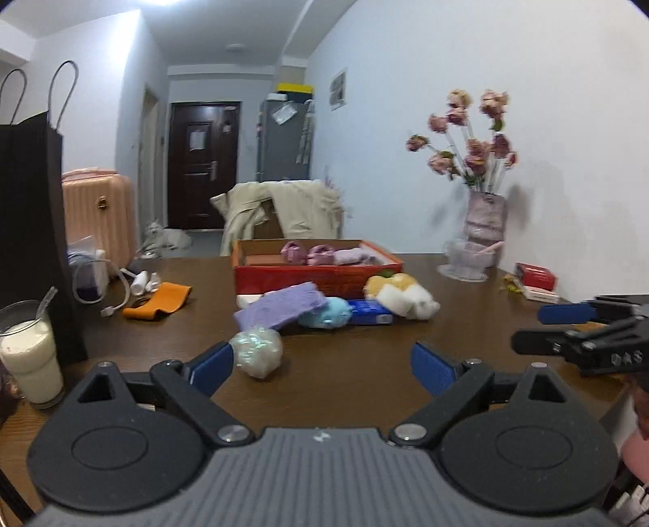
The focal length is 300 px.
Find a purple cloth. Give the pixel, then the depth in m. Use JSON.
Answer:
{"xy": [280, 310], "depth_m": 0.446}

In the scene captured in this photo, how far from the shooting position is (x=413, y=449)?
0.05 m

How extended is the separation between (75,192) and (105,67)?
2.67 meters

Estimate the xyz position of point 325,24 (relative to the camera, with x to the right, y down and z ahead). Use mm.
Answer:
(15, -2457, 2286)

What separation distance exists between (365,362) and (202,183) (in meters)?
4.81

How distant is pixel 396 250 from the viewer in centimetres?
160.8

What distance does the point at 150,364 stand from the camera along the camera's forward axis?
13.26 inches

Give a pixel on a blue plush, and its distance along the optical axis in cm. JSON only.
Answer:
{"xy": [327, 312], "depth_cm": 45.6}

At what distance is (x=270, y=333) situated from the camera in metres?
0.36

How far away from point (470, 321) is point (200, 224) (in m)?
4.77

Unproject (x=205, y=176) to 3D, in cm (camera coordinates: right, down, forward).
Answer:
(-190.5, -151.9, 446.1)

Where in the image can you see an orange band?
(158, 302)

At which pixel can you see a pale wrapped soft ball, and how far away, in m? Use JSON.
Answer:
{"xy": [258, 352], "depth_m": 0.333}

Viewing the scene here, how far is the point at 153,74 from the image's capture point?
111.41 inches

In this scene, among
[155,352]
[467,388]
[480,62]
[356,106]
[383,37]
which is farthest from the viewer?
[356,106]

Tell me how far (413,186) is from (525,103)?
0.75m

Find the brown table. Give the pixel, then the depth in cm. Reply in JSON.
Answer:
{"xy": [365, 389], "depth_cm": 33.9}

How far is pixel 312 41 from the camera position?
2.72 metres

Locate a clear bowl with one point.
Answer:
(467, 260)

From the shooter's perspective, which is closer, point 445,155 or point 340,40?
point 445,155

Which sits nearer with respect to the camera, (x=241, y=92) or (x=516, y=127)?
(x=516, y=127)

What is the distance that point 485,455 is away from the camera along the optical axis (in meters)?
0.05

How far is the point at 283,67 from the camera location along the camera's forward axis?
3299mm
